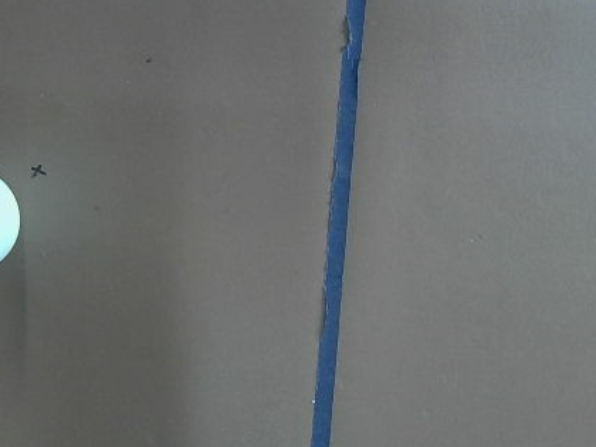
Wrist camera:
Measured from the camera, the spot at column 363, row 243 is 36.3 cm away.
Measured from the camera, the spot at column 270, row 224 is 35.8 cm away.
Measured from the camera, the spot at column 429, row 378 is 37.4 cm away.
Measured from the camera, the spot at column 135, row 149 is 34.9 cm away.
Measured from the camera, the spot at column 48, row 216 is 34.9 cm away.
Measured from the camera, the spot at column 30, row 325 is 35.5 cm away.
